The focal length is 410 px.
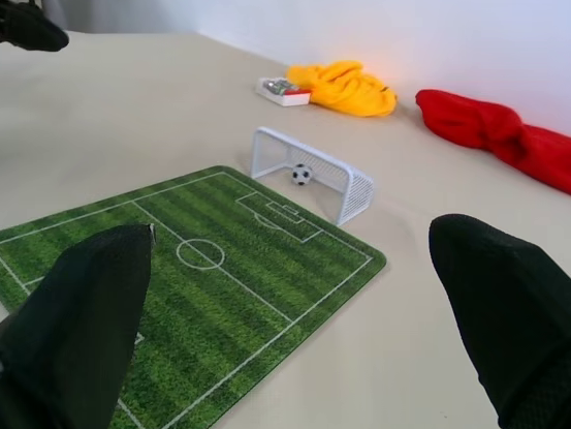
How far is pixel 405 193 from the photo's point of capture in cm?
46.8

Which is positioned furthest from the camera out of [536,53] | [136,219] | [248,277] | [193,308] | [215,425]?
[536,53]

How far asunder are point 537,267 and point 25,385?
0.082 m

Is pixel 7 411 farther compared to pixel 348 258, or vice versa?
pixel 348 258

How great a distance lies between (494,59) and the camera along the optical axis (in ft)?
2.326

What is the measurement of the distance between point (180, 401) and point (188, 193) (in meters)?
0.212

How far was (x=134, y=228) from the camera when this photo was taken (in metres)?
0.091

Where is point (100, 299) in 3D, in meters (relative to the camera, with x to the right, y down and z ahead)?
(-0.032, 0.015, 0.071)

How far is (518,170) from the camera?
1.994ft

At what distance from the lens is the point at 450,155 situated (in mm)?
611

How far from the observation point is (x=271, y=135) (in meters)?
0.396

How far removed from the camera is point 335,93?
0.684m

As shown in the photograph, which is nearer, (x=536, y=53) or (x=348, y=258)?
(x=348, y=258)

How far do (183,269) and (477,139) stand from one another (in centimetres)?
55.0

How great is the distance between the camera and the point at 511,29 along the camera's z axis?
2.228 ft

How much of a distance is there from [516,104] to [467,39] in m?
0.144

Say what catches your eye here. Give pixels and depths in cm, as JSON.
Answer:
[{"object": "soccer ball", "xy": [304, 175], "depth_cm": 44.0}]

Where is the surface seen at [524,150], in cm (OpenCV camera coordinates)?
(35.4, -9.6, 61.0)
